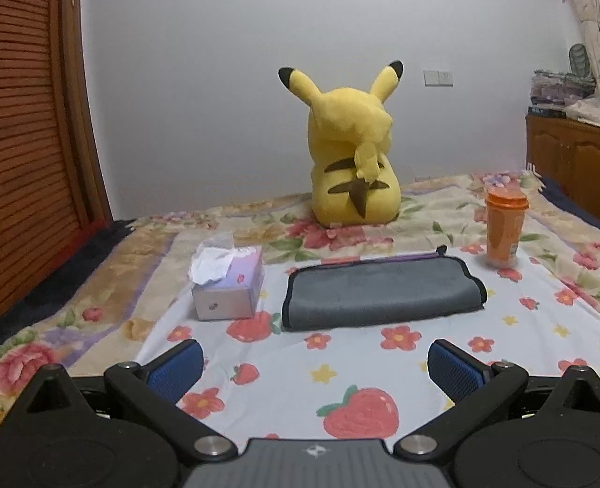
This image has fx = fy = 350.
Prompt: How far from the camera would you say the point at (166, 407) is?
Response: 7.2 cm

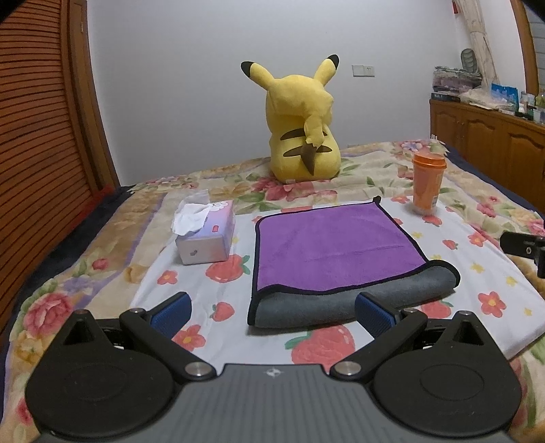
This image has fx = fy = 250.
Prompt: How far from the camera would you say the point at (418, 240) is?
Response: 44.1 cm

